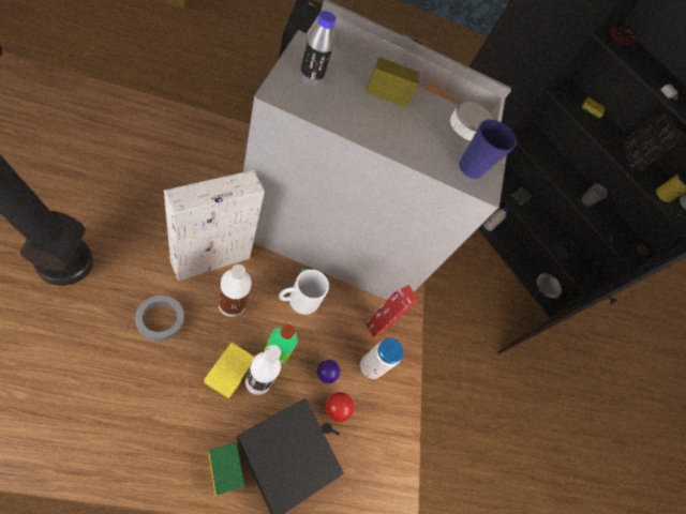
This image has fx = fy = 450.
* **foreground pick, the box seen at column 212, row 223 vs the mug seen at column 309, row 287:** box
* **measured depth of the surface at column 309, row 427 (centimetres):** 99.4
* **3D distance between the mug seen at column 309, row 287 and the box seen at column 212, row 223 (centimetres):** 34.6
* **the surface at column 76, row 238 compared to the surface at column 572, row 93, nearer:** surface at column 76, row 238
* **the surface at column 583, row 95 observed depth (centimetres):** 208.0
* **estimated depth of the surface at column 581, row 375 (centimetres):** 238.5
* **the surface at column 455, row 207 distance from viewpoint (centimetres):** 89.4
